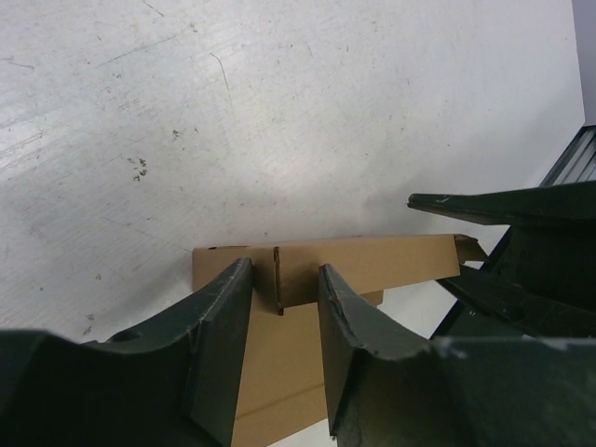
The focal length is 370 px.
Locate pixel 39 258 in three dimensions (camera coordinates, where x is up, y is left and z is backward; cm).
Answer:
(-1.4, 11.3, -15.9)

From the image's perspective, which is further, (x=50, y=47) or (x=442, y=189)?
(x=442, y=189)

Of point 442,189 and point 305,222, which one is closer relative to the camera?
point 305,222

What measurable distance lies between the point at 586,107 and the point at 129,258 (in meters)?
0.700

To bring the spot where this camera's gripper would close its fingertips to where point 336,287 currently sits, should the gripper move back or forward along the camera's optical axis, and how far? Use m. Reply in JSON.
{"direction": "back", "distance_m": 0.038}

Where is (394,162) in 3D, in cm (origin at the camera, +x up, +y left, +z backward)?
(5.3, -8.1, -30.0)

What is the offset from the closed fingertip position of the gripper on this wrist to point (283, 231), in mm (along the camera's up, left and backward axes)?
(15, 3, -89)

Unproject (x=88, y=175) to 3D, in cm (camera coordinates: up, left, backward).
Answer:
(2.4, 9.6, -16.9)

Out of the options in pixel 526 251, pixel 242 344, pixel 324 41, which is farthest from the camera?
pixel 324 41

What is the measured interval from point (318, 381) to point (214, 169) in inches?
6.48

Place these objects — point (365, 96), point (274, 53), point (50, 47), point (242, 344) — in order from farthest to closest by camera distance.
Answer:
1. point (365, 96)
2. point (274, 53)
3. point (50, 47)
4. point (242, 344)

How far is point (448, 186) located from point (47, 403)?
364mm

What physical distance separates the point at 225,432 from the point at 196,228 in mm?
123

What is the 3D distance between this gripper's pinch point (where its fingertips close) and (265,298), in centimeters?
1.4

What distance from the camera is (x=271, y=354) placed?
236 mm

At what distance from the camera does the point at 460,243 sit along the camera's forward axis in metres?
0.217

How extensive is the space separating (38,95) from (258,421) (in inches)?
8.34

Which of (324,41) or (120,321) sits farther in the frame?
(324,41)

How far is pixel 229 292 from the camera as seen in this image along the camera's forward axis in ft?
0.344

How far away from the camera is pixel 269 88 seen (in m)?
0.224

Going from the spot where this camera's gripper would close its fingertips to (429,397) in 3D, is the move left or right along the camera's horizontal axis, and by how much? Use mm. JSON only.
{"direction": "right", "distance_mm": 17}

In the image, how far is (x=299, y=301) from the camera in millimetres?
146

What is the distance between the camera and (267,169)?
227mm

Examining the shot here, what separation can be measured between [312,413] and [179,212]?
6.54 inches

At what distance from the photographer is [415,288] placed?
331 millimetres

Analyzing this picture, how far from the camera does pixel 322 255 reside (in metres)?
0.156

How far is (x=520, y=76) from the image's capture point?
0.427 m
